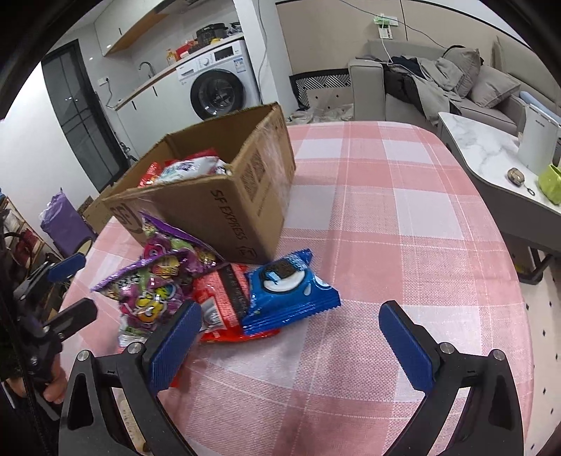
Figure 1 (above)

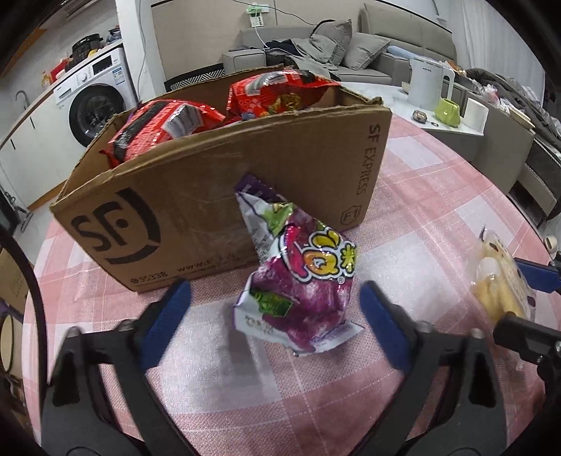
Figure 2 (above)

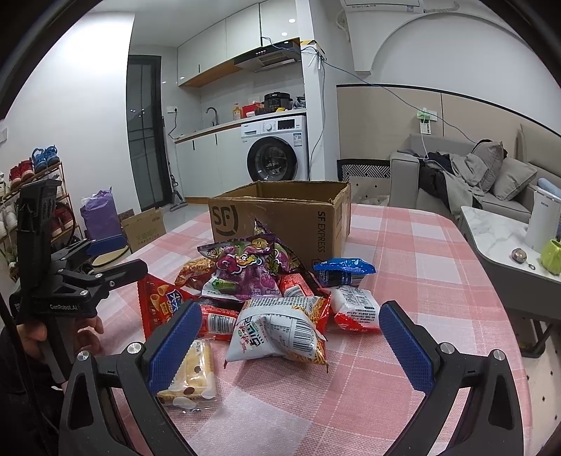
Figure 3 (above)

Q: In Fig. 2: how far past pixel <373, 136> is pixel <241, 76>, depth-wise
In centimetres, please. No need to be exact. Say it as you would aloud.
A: ten centimetres
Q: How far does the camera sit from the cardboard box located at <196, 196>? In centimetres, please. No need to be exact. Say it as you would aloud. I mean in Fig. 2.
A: thirteen centimetres
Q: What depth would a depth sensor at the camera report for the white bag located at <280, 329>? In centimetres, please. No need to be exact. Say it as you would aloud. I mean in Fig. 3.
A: seventeen centimetres
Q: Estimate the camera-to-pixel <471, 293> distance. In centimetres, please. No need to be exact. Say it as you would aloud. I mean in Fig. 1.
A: fifteen centimetres
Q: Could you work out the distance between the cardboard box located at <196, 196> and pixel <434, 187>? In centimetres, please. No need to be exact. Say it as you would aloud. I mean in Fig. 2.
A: thirty-two centimetres
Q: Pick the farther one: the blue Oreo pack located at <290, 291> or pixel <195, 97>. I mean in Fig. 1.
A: pixel <195, 97>
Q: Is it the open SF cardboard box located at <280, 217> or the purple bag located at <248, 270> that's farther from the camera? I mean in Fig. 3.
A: the open SF cardboard box
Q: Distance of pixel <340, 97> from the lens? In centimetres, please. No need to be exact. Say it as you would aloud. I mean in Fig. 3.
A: two hundred thirty-three centimetres
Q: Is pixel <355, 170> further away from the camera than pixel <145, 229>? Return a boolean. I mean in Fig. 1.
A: true
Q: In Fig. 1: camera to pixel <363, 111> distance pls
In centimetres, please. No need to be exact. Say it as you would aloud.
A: one hundred twenty centimetres
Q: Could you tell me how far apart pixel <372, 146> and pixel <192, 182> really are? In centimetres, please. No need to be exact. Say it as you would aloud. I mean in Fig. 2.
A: twelve centimetres
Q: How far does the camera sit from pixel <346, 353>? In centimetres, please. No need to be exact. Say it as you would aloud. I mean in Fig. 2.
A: fourteen centimetres
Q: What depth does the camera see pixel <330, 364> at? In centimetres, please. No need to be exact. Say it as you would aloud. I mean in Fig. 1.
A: fifteen centimetres
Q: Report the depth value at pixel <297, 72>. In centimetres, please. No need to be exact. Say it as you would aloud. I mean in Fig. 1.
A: two hundred centimetres
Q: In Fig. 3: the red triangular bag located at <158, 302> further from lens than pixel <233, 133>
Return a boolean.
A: false
